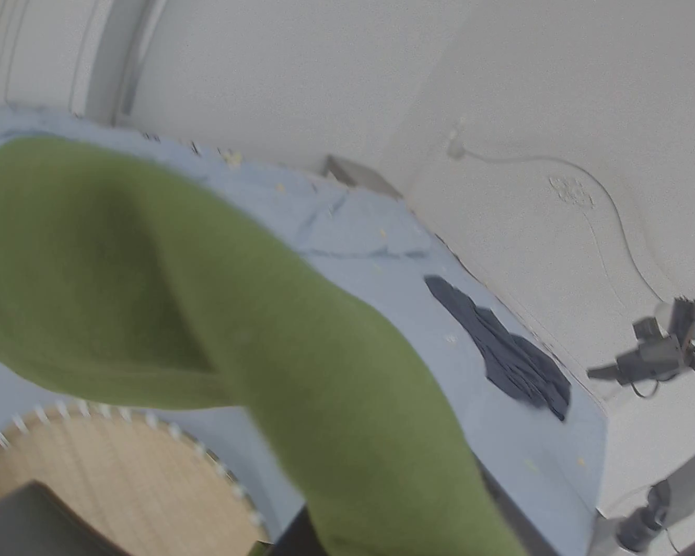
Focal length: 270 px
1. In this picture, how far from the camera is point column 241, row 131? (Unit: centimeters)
134.3 cm.
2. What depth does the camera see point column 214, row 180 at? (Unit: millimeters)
656 mm.
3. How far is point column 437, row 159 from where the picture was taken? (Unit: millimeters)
1338 mm.
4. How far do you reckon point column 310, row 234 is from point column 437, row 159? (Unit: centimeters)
101.4 cm.
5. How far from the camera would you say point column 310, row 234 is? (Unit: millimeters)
693 mm.
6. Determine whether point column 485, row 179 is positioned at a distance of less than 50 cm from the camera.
No.
